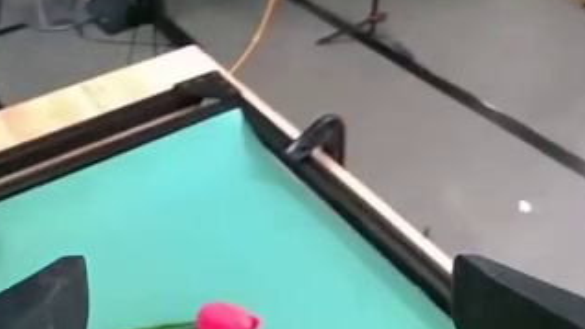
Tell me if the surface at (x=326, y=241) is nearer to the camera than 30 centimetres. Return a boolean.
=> False
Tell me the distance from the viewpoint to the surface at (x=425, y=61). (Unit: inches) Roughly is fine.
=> 97
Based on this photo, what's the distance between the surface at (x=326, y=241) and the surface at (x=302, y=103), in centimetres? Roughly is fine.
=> 172
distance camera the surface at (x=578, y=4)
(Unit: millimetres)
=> 2837
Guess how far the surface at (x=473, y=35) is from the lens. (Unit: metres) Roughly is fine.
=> 2.63
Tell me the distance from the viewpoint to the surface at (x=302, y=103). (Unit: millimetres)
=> 2229
